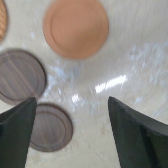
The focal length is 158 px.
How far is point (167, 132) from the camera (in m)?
0.065
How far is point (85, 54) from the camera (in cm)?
22.9
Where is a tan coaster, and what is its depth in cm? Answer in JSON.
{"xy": [75, 24], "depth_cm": 21.9}
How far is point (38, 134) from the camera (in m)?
0.263
